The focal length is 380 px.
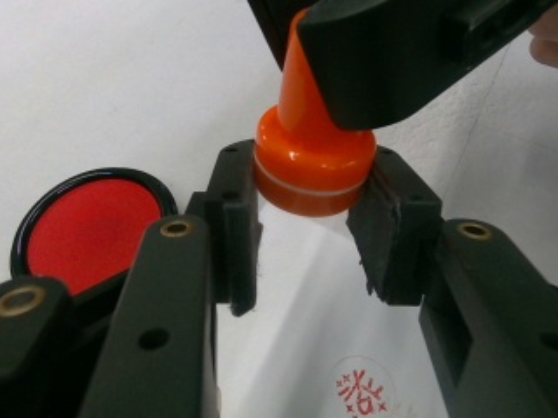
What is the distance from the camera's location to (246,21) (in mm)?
258

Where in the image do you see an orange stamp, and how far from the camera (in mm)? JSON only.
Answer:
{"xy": [311, 166], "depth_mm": 81}

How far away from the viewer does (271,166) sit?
8.3cm

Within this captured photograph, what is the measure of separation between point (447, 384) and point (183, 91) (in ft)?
0.661

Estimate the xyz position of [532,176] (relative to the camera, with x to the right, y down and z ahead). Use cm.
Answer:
(12.0, -1.5, 17.7)

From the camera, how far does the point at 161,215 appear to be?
159 millimetres

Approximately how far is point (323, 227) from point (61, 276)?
10.8cm

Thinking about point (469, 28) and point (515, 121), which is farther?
point (515, 121)

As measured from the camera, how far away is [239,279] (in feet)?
0.258

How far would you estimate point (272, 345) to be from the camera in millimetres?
140

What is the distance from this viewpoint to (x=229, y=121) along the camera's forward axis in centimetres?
20.6

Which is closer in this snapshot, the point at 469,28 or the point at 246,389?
the point at 469,28

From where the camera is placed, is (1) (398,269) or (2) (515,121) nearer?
(1) (398,269)

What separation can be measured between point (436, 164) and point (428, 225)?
11.6 cm

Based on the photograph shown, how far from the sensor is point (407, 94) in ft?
0.203

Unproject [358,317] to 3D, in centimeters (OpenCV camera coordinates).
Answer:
(3.0, 4.2, 14.5)

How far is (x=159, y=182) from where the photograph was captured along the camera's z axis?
0.170 meters

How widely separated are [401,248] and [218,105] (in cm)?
15.9
